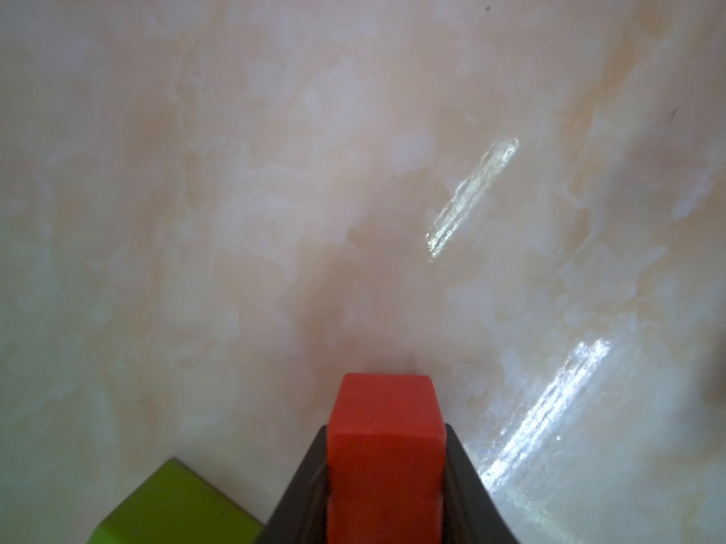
In this image, the spot at column 238, row 498 is behind the spot at column 562, row 229 by roughly 0.026 m.
Looking through the camera, the spot at column 484, row 345 is about 0.104 m away.
The z-distance from the camera to the spot at column 588, row 346 is 0.098 m.
The depth of the spot at column 570, row 501 is 0.103 m.
The distance separating the spot at column 562, row 229 and the spot at column 570, row 501 is roughly 0.090 m.
